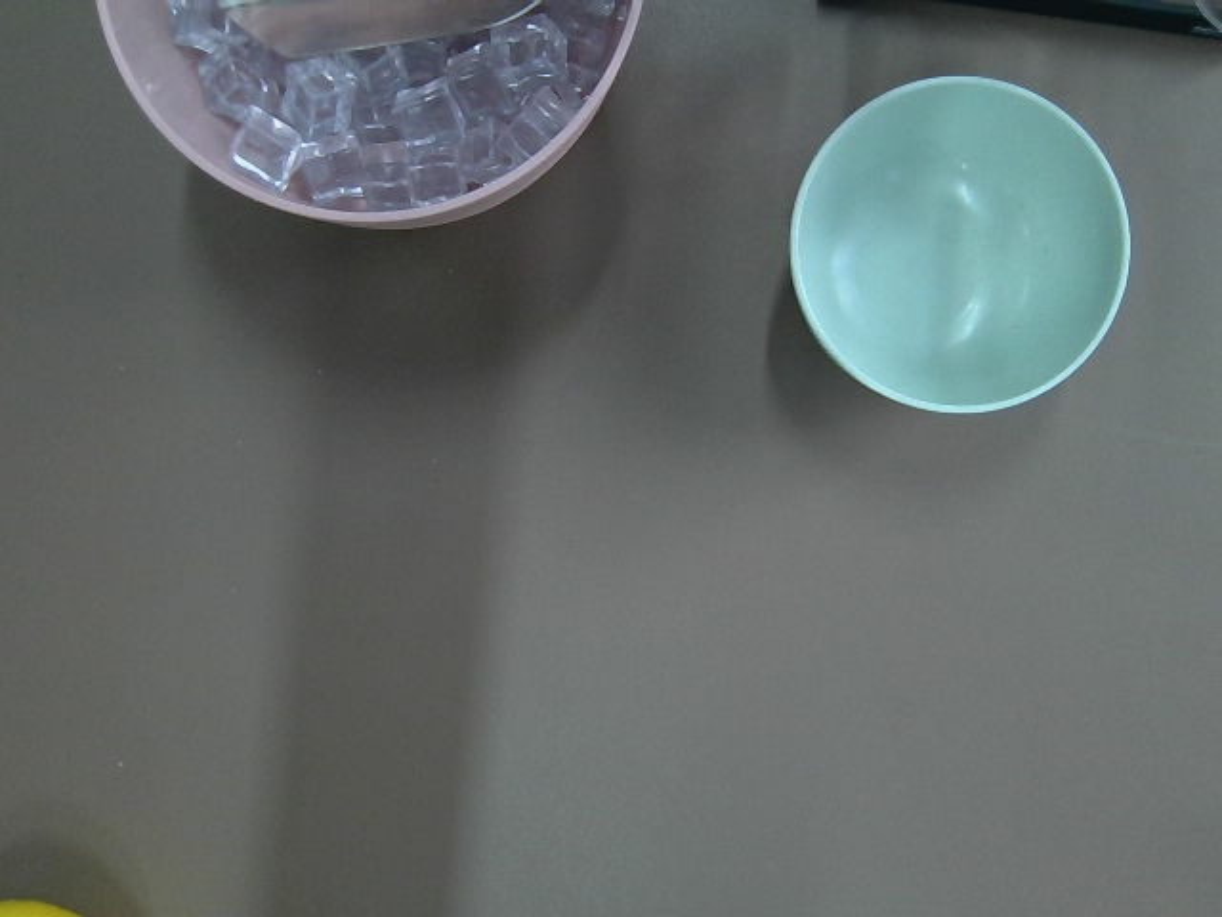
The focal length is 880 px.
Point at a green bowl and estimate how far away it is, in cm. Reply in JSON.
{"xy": [961, 234], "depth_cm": 40.2}
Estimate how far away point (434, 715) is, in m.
0.407
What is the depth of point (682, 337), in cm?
41.1
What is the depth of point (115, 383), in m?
0.408
